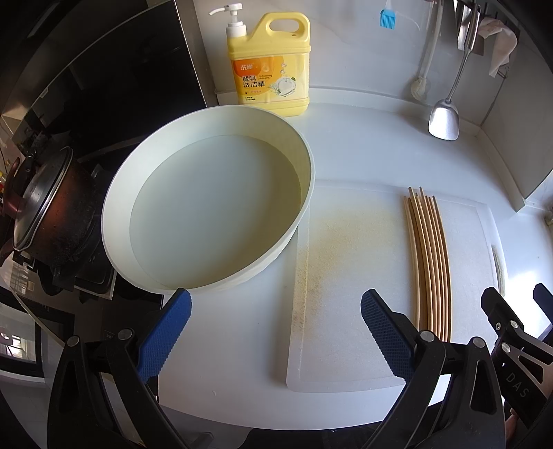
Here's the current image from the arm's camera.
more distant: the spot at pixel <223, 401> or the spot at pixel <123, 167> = The spot at pixel <123, 167>
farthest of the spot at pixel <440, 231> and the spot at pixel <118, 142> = The spot at pixel <118, 142>
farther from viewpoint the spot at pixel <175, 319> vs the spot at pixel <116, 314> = The spot at pixel <116, 314>
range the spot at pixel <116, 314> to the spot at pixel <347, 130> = 512mm
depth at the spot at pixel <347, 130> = 360mm
